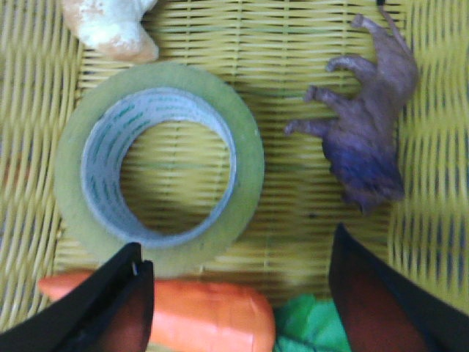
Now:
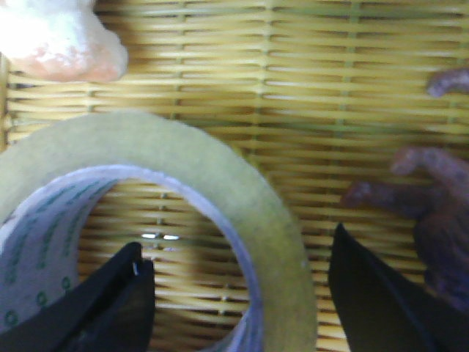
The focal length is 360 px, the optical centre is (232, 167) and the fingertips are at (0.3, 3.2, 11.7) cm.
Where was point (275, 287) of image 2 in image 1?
[242, 144]
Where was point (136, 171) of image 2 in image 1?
[170, 91]
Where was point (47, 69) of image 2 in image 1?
[117, 51]
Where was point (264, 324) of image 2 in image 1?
[237, 163]
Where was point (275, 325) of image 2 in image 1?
[242, 163]
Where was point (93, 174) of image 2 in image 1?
[147, 94]
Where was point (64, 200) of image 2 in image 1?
[124, 121]
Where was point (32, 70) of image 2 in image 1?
[108, 52]
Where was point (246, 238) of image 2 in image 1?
[228, 121]
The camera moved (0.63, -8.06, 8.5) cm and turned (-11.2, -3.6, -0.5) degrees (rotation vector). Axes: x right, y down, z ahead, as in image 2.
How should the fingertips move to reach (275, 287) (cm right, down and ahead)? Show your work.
In image 1: (242, 144)
Lens distortion: small
Without the rotation = (242, 144) rotated by (11.2, 3.6, 0.5) degrees = (266, 71)
Parallax in y = 71 − 287 = -216 px
Pixels from centre = 71 − 167 = -96 px
Depth = (focal length × move down − pixels from centre × move ahead) ÷ parallax = (360 × (-8.06) − (-96) × 8.5) ÷ (-216) = (-2901.6 − (-816)) ÷ (-216) = -2085.6 ÷ (-216) = 9.7 cm
Right of the camera = (x − centre x) × depth ÷ focal length = (275 − 232) × 9.7 ÷ 360 = 1.2 cm
Down from the camera = (y − centre y) × depth ÷ focal length = (287 − 167) × 9.7 ÷ 360 = 3.2 cm
From the fingertips = (right, down, depth) − fingertips = (1.2, 3.2, 9.7) − (0.3, 3.2, 11.7) = (0.9, 0.0, -2.0) cm
Is that point where the fingertips would close? yes
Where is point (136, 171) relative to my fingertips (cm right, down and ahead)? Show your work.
In image 1: (170, 91)
Lens distortion: small
Without the rotation = (170, 91) rotated by (11.2, 3.6, 0.5) degrees = (191, 14)
Parallax in y = 14 − 171 = -157 px
Pixels from centre = 14 − 167 = -153 px
Depth = (focal length × move down − pixels from centre × move ahead) ÷ parallax = (360 × (-8.06) − (-153) × 8.5) ÷ (-157) = (-2901.6 − (-1300.5)) ÷ (-157) = -1601.1 ÷ (-157) = 10.2 cm
Right of the camera = (x − centre x) × depth ÷ focal length = (136 − 232) × 10.2 ÷ 360 = -2.7 cm
Down from the camera = (y − centre y) × depth ÷ focal length = (171 − 167) × 10.2 ÷ 360 = 0.1 cm
From the fingertips = (right, down, depth) − fingertips = (-2.7, 0.1, 10.2) − (0.3, 3.2, 11.7) = (-3.0, -3.1, -1.5) cm
Is that point where the fingertips would close? no
